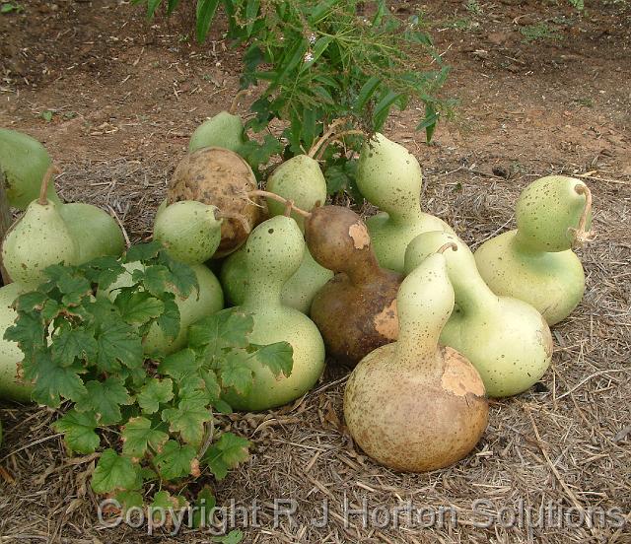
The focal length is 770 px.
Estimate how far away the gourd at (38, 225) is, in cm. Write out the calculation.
Edge pixels: (53, 166), (11, 282)
Physical size: about 37.7 cm
Size in the image = sqrt((53 - 11)^2 + (282 - 166)^2) = 123 px
Depth = focal length * physical size / size in the image = 770 * 37.7 / 123 = 236.0 cm
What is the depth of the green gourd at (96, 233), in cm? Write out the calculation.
Edge pixels: (72, 202), (91, 260)
Physical size: about 23.1 cm
Size in the image = sqrt((91 - 72)^2 + (260 - 202)^2) = 61 px
Depth = focal length * physical size / size in the image = 770 * 23.1 / 61 = 291.6 cm
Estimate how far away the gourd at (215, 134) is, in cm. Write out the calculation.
Edge pixels: (190, 138), (243, 138)
Physical size: about 21.0 cm
Size in the image = 243 - 190 = 53 px
Depth = focal length * physical size / size in the image = 770 * 21.0 / 53 = 305.1 cm
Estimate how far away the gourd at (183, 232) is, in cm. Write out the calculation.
Edge pixels: (153, 232), (220, 232)
Physical size: about 22.0 cm
Size in the image = 220 - 153 = 67 px
Depth = focal length * physical size / size in the image = 770 * 22.0 / 67 = 252.8 cm
